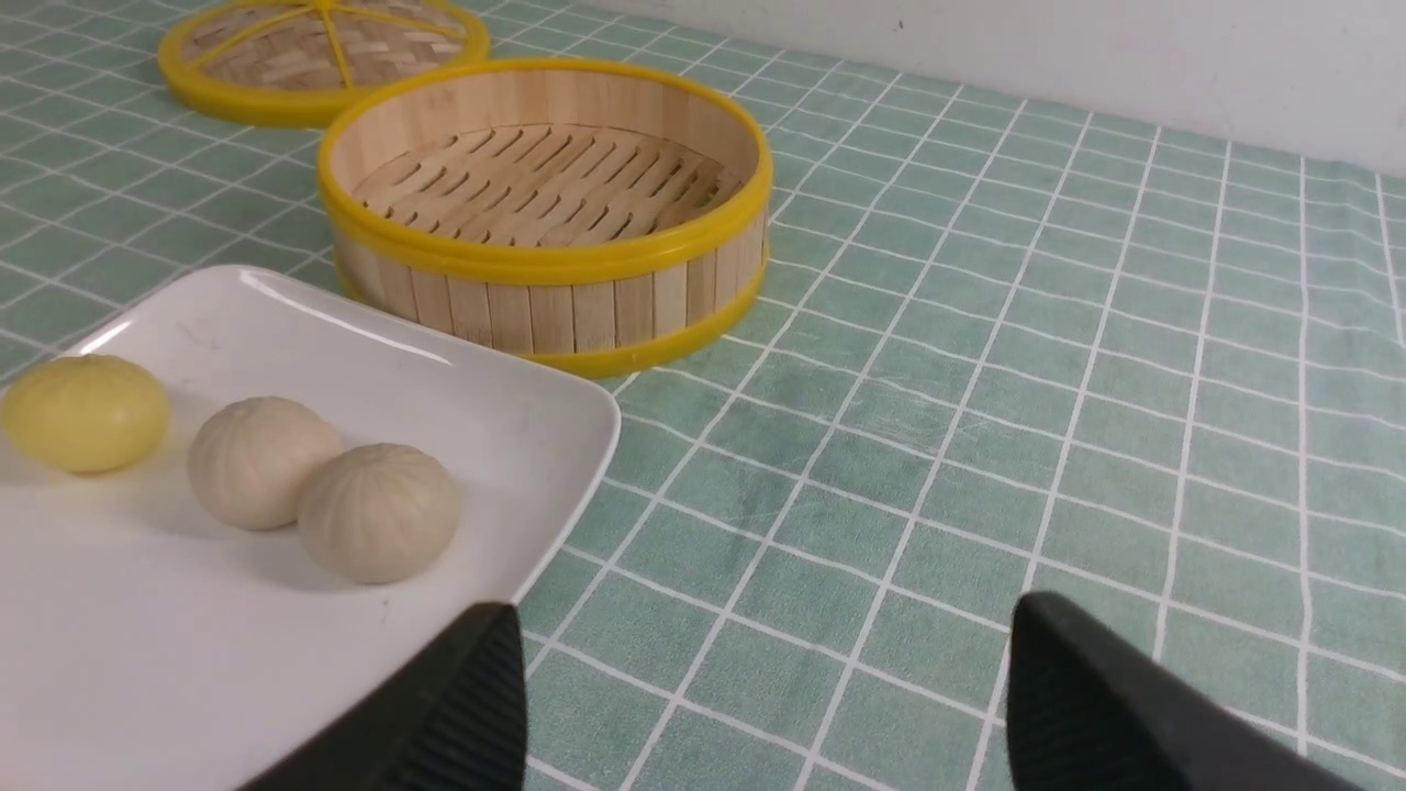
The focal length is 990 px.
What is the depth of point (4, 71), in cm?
70.5
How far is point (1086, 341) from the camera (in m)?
0.508
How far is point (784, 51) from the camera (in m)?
0.807
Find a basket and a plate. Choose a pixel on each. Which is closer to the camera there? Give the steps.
Basket: pixel (549, 185), depth ≈ 55.4 cm
Plate: pixel (192, 646), depth ≈ 33.3 cm
Compare the depths: 33.3 < 55.4
Answer: plate
